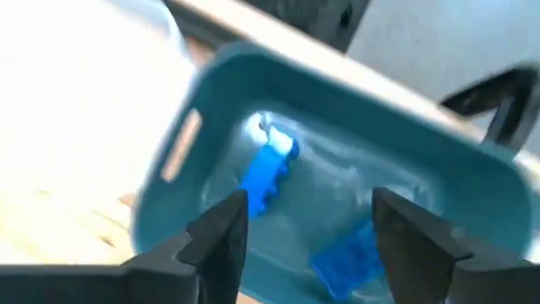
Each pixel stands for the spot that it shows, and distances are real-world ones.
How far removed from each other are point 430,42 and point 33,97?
111.4cm

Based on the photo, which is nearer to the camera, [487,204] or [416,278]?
[416,278]

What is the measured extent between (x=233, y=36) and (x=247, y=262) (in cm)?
17.4

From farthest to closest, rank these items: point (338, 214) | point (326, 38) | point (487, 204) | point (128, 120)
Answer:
point (326, 38), point (128, 120), point (338, 214), point (487, 204)

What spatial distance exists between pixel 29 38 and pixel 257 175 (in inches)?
9.75

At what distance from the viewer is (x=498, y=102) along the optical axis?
8.86 inches

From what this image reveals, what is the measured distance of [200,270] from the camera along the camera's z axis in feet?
0.207

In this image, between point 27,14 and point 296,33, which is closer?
point 296,33

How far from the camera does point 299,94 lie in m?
0.210

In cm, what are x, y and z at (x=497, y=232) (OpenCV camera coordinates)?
(13.6, 4.8, 18.0)

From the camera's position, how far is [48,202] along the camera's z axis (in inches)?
10.51

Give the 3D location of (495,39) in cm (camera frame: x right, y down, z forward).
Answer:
(76.6, -38.1, 101.7)

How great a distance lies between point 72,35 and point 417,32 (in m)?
1.059

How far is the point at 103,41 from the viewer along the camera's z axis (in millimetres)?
272

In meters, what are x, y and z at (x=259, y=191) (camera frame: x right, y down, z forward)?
(-0.007, 0.027, 0.216)

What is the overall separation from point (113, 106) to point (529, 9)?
4.400 feet

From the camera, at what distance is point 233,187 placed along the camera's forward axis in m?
0.251

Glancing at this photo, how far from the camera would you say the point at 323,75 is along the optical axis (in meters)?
0.171

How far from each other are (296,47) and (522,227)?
0.191 m

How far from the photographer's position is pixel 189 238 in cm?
7.0

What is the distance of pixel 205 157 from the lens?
0.226 meters

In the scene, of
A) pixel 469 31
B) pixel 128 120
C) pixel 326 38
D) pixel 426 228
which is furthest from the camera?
pixel 469 31

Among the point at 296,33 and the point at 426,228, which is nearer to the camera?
the point at 426,228
